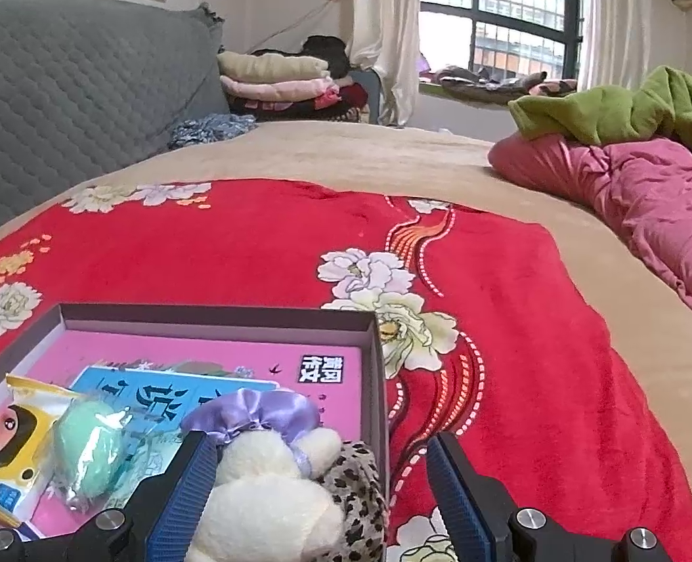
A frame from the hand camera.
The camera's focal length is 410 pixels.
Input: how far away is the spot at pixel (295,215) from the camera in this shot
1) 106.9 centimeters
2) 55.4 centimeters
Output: 2
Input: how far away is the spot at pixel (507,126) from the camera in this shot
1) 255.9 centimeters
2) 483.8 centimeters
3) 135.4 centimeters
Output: 1
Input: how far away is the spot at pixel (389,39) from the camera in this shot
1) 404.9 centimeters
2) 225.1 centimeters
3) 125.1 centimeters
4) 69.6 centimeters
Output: 2
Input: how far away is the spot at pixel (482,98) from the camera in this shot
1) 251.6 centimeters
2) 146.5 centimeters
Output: 1
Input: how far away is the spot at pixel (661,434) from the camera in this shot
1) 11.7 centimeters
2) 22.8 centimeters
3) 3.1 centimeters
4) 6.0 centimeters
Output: 2
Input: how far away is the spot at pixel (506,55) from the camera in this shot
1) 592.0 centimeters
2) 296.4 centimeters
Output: 2
